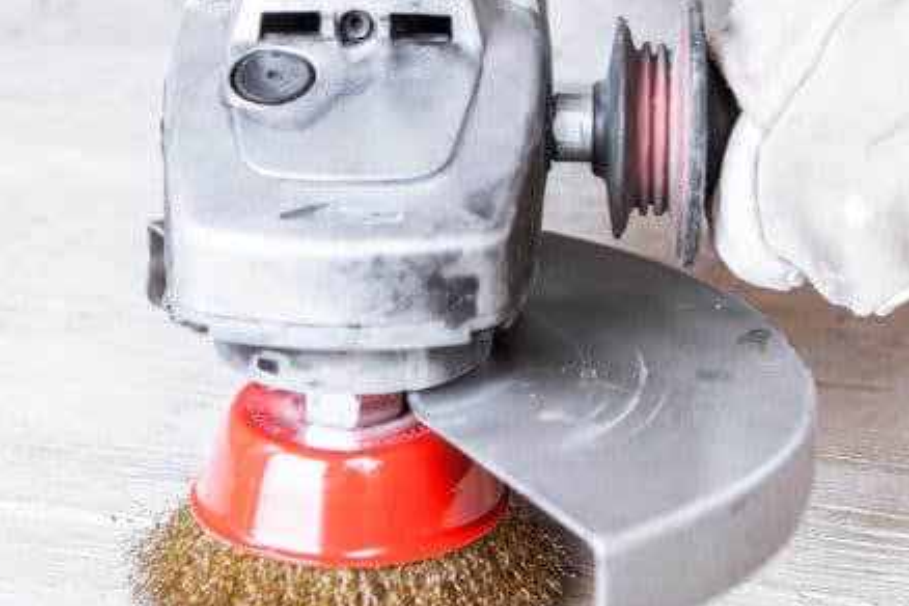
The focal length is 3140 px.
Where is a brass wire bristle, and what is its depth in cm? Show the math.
Pixel: (351, 596)
Endpoints: (138, 600), (559, 592)
Size in the image = sqrt((559 - 138)^2 + (600 - 592)^2) = 421 px
True size ≈ 13.4 cm
Depth = focal length * true size / size in the image = 3140 * 13.4 / 421 = 99.9 cm
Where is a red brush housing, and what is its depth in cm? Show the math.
Pixel: (339, 484)
Endpoints: (204, 470), (505, 505)
Size in the image = sqrt((505 - 204)^2 + (505 - 470)^2) = 303 px
True size ≈ 9.4 cm
Depth = focal length * true size / size in the image = 3140 * 9.4 / 303 = 97.4 cm
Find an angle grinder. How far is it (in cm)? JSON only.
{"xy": [447, 241], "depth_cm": 92.1}
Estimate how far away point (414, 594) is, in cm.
98.8
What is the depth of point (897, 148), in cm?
100.0
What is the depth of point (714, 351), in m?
0.984
